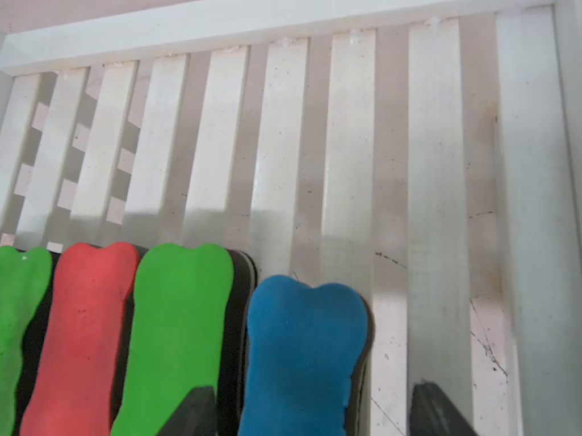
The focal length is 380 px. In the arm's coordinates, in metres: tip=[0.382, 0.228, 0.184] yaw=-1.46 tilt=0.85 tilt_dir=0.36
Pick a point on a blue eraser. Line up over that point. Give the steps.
Blue eraser: at (301, 327)
Spot straight below the gripper: (323, 397)
Offset right in the image ≈ -0.007 m
Offset up in the image ≈ 0.018 m
Image right, in the arm's axes = (cos(yaw), sin(yaw)) = (cos(-1.46), sin(-1.46)) = (0.111, -0.994)
Image up, in the arm's axes = (-sin(yaw), cos(yaw)) = (0.994, 0.111)
Move = offset right × image right + offset up × image up = -0.007 × (0.111, -0.994) + 0.018 × (0.994, 0.111) = (0.017, 0.009) m
Target = tip + move = (0.382, 0.228) + (0.017, 0.009) = (0.399, 0.237) m
Length of the move = √(0.017² + 0.009²) = 0.019 m
Lined up before the move (within 0.02 m)? 0.019 < 0.02, so yes
